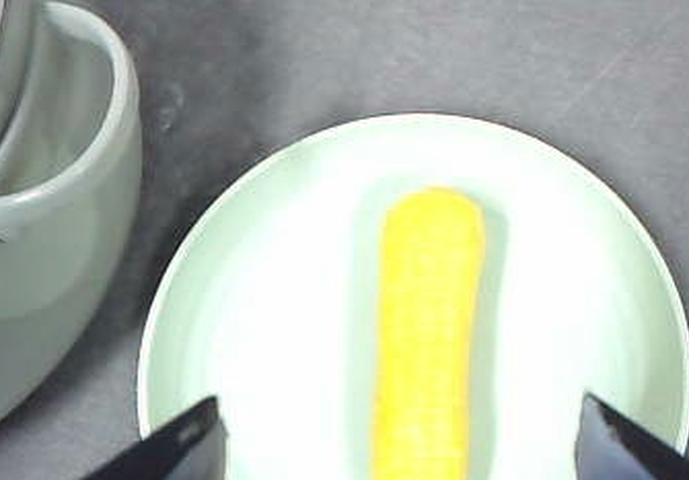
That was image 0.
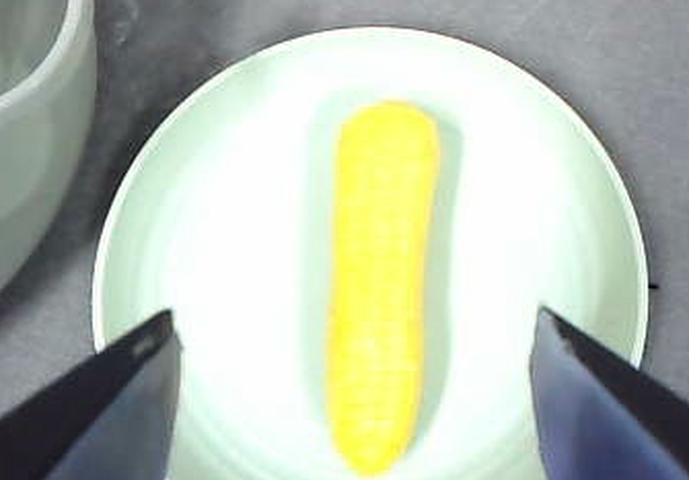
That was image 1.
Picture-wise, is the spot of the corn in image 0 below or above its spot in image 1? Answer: below
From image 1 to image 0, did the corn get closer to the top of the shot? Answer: no
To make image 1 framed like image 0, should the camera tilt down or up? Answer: up
